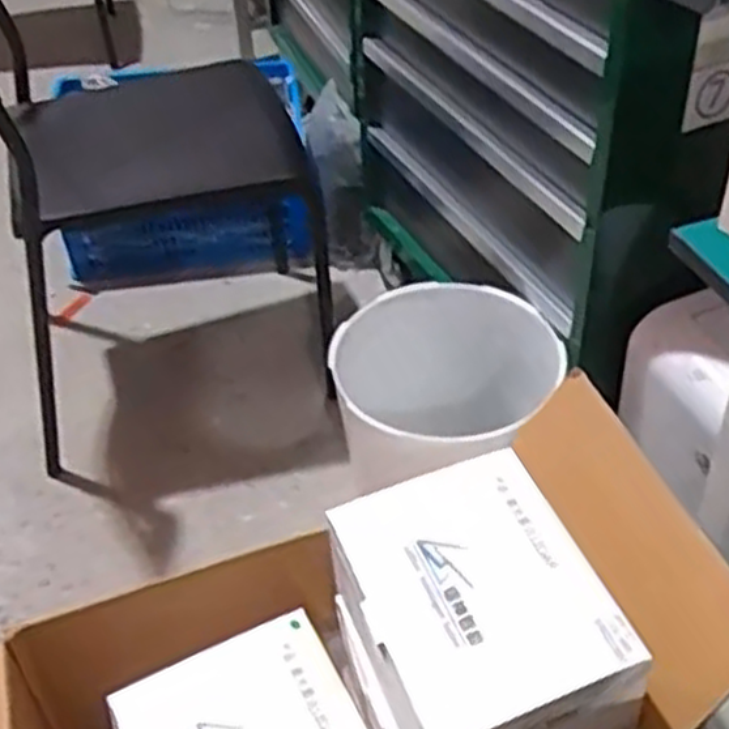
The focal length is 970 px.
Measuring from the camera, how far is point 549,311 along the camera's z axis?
140.4 cm

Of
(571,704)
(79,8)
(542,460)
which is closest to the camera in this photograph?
(571,704)

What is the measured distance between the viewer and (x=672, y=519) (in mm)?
895

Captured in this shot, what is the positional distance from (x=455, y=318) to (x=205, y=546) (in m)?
0.51

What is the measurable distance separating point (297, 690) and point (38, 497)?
703 mm

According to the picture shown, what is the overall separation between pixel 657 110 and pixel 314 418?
78.9cm

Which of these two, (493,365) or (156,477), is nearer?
(493,365)

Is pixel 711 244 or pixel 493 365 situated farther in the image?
pixel 493 365

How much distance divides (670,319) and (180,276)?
1.03 m

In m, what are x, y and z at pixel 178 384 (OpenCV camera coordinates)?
(-0.309, 0.032, 1.651)

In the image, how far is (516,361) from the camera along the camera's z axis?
135.4 centimetres

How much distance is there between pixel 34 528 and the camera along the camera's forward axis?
59.08 inches

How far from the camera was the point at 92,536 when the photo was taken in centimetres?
148.6

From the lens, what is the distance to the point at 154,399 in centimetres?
163.2

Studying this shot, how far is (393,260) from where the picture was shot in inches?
70.25

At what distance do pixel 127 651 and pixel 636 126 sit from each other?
79.0 centimetres

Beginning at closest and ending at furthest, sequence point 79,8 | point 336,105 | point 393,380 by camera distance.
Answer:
1. point 393,380
2. point 336,105
3. point 79,8

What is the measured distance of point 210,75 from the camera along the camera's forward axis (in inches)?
58.11

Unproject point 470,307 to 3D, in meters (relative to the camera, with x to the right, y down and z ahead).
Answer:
(0.142, -0.076, 1.285)

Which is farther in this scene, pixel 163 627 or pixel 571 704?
pixel 163 627

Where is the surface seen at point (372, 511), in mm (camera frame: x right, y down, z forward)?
(9, 143, 957)

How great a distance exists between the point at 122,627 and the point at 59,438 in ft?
1.82

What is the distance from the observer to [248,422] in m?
1.57
